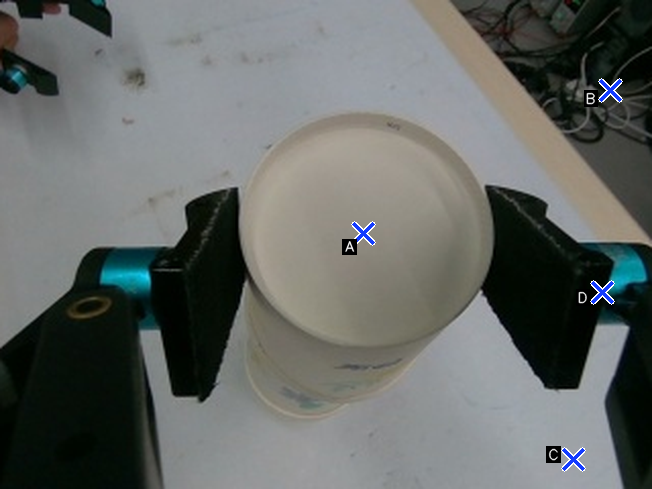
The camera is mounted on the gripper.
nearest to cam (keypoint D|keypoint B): keypoint D
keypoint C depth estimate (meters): 0.330
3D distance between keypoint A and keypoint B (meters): 1.695
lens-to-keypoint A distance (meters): 0.101
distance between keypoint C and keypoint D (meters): 0.329
